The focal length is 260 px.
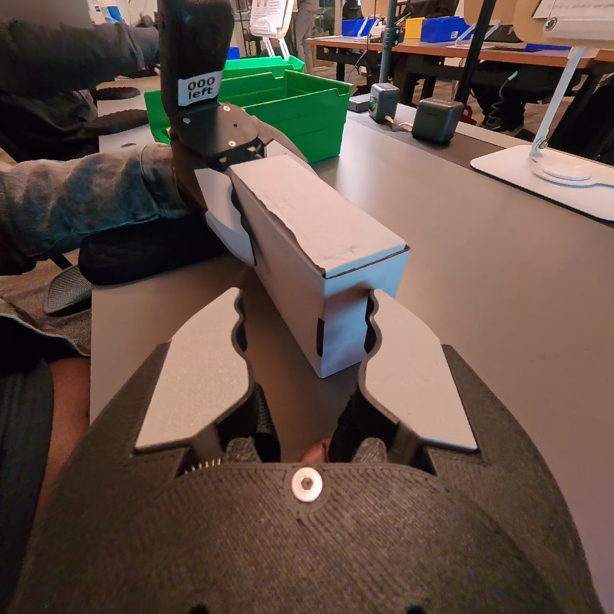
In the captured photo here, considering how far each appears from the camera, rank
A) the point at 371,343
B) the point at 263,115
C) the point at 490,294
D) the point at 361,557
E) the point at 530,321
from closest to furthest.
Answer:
the point at 361,557
the point at 371,343
the point at 530,321
the point at 490,294
the point at 263,115

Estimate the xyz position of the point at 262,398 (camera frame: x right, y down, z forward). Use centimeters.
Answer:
(-3.3, 6.7, 18.9)

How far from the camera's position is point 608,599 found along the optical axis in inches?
4.81

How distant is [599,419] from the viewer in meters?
0.173

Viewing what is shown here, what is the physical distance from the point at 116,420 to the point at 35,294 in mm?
1756

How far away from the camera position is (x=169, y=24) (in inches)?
6.27

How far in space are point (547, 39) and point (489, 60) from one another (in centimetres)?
158.0

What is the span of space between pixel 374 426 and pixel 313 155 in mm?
488

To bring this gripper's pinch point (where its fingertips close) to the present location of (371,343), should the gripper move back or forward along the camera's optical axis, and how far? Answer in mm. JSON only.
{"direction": "back", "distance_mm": 42}

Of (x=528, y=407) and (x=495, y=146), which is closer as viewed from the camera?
(x=528, y=407)

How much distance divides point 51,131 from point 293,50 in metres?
3.795

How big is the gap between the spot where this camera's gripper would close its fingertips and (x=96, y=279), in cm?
25.7

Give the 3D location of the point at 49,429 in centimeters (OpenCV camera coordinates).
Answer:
(-18.8, 9.0, 18.8)

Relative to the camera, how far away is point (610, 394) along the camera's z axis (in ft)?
0.603

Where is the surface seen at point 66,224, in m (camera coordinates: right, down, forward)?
(-0.265, -0.091, 0.285)

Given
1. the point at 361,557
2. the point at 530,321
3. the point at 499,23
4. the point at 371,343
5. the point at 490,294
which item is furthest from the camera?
the point at 499,23

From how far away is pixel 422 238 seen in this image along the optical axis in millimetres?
311

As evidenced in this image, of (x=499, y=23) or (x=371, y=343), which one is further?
(x=499, y=23)

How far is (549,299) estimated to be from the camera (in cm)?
24.2

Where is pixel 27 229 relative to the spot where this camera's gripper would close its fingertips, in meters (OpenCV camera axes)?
(-0.300, -0.075, 0.132)

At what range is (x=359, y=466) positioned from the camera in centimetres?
5.3

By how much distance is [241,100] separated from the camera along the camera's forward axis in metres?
0.509

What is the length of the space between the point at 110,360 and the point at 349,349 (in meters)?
0.199

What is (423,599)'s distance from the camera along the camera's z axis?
0.123 ft

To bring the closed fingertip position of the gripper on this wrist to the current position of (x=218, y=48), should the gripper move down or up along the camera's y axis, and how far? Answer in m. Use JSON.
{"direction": "up", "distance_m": 0.178}

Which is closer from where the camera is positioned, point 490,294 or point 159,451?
point 159,451

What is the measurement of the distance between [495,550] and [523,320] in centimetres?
24.7
